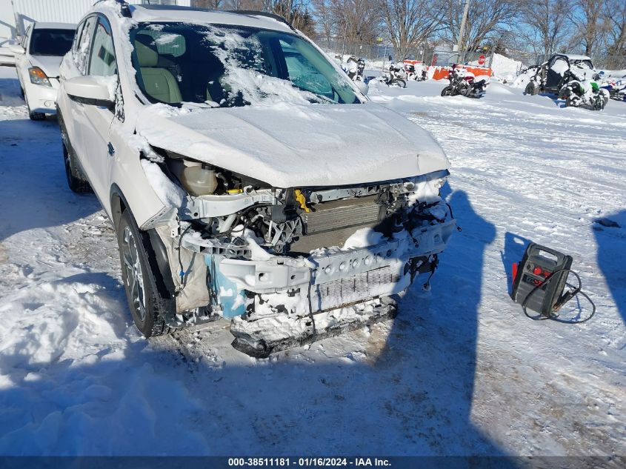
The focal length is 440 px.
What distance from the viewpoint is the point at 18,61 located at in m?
9.60

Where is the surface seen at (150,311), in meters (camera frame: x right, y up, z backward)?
(-1.00, -0.47, -2.69)

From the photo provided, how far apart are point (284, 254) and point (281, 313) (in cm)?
40

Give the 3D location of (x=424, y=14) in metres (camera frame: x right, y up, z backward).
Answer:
(12.45, 24.65, -48.94)

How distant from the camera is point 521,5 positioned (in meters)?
47.8

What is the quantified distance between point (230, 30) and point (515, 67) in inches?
1616

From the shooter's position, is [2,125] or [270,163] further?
[2,125]

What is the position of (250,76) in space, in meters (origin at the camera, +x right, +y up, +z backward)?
(-0.50, 1.26, -3.49)

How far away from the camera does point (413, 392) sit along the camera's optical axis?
9.11 feet

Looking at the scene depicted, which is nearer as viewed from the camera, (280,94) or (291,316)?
(291,316)

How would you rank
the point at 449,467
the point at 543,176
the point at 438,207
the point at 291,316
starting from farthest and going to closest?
1. the point at 543,176
2. the point at 438,207
3. the point at 291,316
4. the point at 449,467

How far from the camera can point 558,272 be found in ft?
11.5

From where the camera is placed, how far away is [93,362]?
268 cm

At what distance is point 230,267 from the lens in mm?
2371

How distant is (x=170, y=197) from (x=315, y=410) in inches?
58.0

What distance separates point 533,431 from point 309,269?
1624 mm

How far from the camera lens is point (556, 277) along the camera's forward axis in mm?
3525

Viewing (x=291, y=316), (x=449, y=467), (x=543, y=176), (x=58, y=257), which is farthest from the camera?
(x=543, y=176)

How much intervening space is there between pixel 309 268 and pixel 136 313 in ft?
4.31

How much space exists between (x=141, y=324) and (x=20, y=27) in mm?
28253

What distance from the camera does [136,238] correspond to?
8.77 feet

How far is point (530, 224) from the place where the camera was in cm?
542

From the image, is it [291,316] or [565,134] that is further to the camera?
[565,134]
